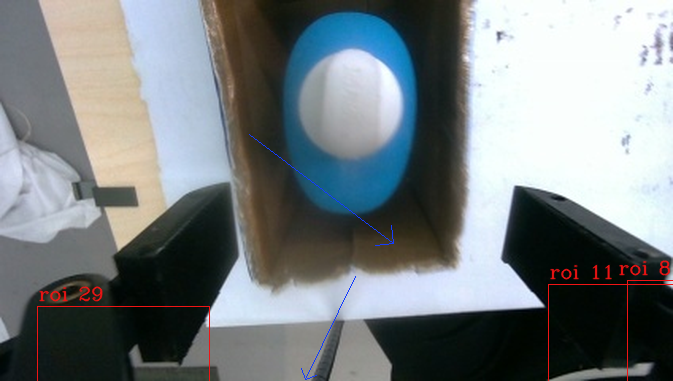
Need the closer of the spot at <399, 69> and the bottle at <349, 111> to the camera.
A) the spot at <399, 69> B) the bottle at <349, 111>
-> B)
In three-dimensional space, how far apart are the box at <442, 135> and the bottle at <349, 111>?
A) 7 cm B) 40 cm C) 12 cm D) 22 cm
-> A)
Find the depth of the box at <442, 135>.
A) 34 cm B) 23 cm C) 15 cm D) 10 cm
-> C)
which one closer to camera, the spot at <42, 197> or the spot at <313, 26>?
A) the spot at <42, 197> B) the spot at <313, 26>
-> B)
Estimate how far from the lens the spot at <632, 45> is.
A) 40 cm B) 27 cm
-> B)
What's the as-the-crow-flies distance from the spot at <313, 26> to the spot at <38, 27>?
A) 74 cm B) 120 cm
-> B)
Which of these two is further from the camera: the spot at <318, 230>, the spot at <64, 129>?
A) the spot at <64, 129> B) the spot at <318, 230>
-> A)
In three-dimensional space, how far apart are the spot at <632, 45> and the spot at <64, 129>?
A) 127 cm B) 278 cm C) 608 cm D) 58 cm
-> A)
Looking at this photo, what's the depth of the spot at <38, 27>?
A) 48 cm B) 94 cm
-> B)
